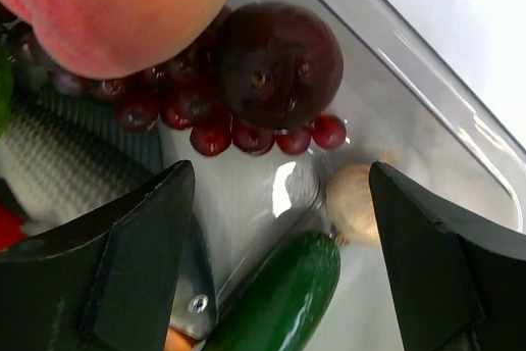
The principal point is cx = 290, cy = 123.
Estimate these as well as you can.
Q: Compute the offset of the cucumber from the fingertips (where they meet when closed) in the camera frame, x forward, y right, z down, in centimetres.
A: (6.0, -0.7, 8.4)
Q: Tell me the x, y and z of the garlic bulb as seen from the camera, in centimetres, with x forward, y right, z down.
A: (20.8, 3.0, 3.9)
Q: Compute the offset of the fish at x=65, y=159 from the fingertips (where they meet when closed) in the camera frame, x forward, y right, z down, in centimetres.
A: (4.4, -10.8, -0.1)
